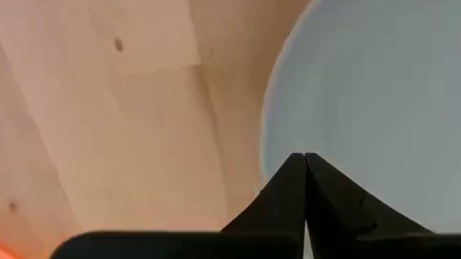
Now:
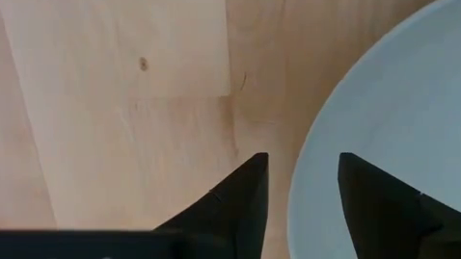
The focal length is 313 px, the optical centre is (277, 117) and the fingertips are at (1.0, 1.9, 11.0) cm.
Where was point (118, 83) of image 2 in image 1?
[99, 64]
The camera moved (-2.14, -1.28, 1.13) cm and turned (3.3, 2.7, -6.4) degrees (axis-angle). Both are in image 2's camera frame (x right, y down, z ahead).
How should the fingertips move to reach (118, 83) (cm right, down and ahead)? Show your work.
In image 1: (99, 64)
Lens distortion: small
Without the rotation = (99, 64) rotated by (-3.3, -2.7, 6.4) degrees = (87, 61)
Parallax in x = 87 - 118 = -31 px
Pixels from centre = 87 - 277 = -190 px
Depth = (focal length × move right - pixels from centre × move ahead) / parallax = (313 × (-2.14) - (-190) × 1.13) / (-31) = (-669.82 - (-214.7)) / (-31) = -455.12 / (-31) = 14.7 cm
Right of the camera = (x - centre x) × depth / focal length = (118 - 277) × 14.7 / 313 = -7.5 cm
Down from the camera = (y - centre y) × depth / focal length = (83 - 117) × 14.7 / 313 = -1.6 cm
Offset = (right, down, depth) - fingertips = (-7.5, -1.6, 14.7) - (1.0, 1.9, 11.0) = (-8.5, -3.5, 3.7) cm
Between the fingers? no
